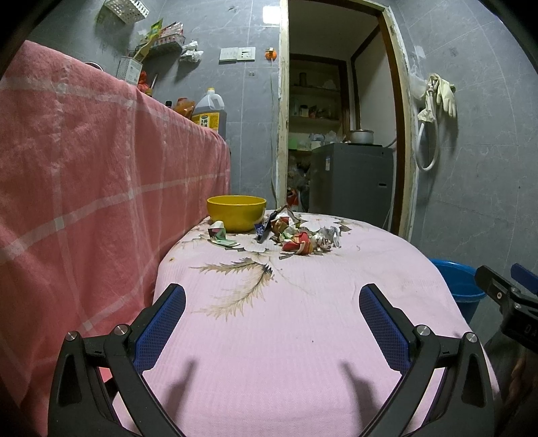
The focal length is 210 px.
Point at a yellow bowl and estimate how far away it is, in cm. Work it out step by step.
Location: (236, 212)
Opposite edges: (208, 214), (264, 214)
Apparent span = 264 - 208 = 56 px
Real span ≈ 12.1 cm
Distance from the camera = focal length · real span / apparent span = 210 · 12.1 / 56 = 45.4 cm
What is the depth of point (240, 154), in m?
0.853
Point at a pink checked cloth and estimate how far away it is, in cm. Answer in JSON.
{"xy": [101, 168], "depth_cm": 13.9}
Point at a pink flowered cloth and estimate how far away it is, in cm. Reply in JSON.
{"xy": [302, 318], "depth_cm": 17.7}
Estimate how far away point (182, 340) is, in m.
0.139
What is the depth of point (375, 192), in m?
1.276
